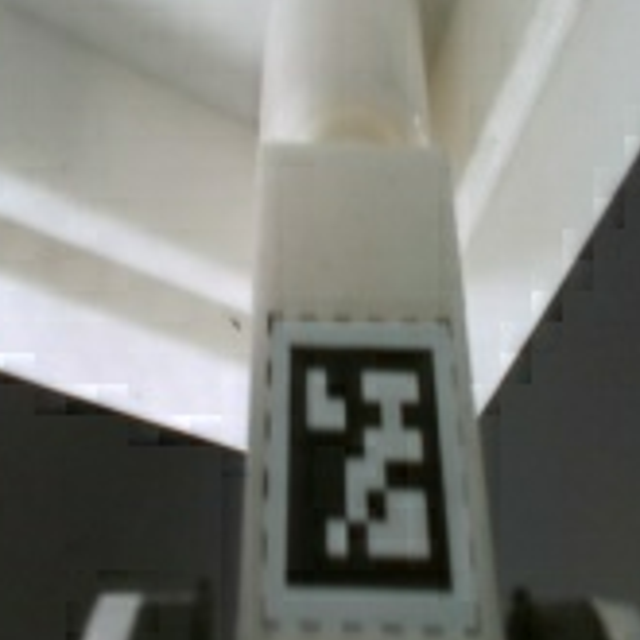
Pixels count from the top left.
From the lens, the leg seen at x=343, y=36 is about 0.108 m away.
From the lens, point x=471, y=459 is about 0.071 m away.
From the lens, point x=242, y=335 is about 0.138 m away.
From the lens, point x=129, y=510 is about 0.225 m away.
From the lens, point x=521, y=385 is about 0.190 m away.
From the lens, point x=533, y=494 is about 0.219 m away.
